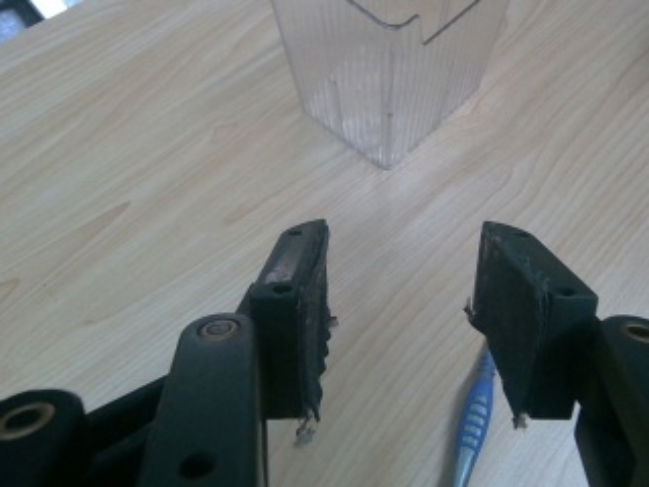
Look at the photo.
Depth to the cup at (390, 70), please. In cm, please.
19.5 cm
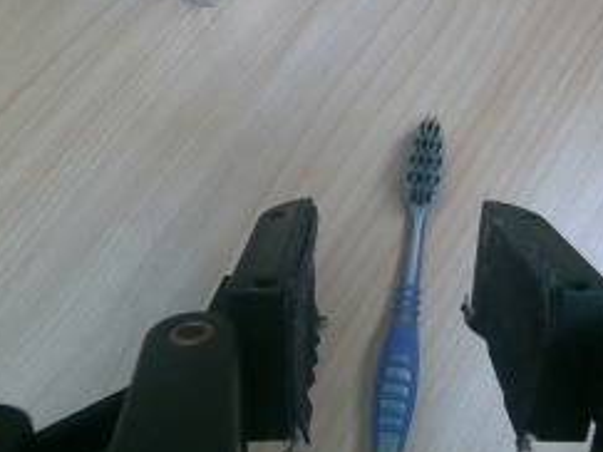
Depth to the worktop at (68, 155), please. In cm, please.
19.5 cm
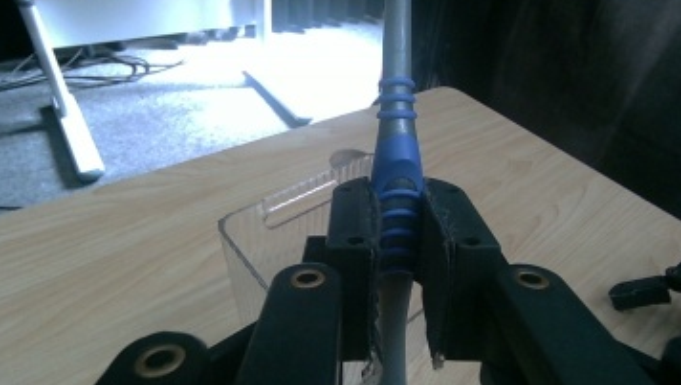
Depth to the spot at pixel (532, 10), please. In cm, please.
127.8 cm
